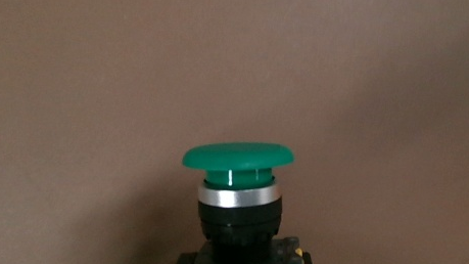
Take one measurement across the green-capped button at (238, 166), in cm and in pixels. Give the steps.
Real size ≈ 3.3 cm
Opposite edges: (186, 166), (277, 166)
Size in pixels = 277 - 186 = 91 px
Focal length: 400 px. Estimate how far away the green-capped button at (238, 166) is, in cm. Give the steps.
Depth = focal length · real size / size in pixels = 400 · 3.3 / 91 = 14.5 cm
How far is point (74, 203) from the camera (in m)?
0.339
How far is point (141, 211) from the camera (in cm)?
34.2
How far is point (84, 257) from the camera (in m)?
0.343
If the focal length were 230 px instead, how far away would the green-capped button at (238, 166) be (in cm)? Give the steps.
Depth = focal length · real size / size in pixels = 230 · 3.3 / 91 = 8.3 cm
